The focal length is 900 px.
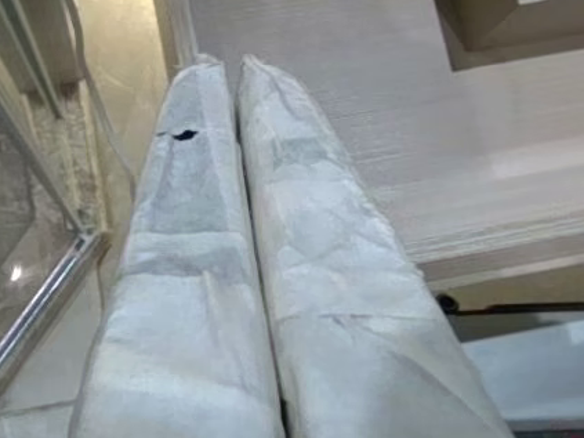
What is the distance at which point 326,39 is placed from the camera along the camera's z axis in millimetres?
816

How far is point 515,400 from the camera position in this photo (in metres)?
0.806

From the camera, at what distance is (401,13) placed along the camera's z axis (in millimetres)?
830

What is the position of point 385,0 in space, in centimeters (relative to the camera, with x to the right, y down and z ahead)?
(8.3, -20.0, 82.9)

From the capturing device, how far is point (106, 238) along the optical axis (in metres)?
1.015

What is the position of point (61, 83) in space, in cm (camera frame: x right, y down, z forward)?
(-26.5, -15.3, 99.4)

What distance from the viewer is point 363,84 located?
2.672 ft

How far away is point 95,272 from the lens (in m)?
1.015

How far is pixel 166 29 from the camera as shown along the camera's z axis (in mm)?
690

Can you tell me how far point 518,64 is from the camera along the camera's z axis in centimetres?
84.0

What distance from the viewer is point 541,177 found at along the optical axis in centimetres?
82.7
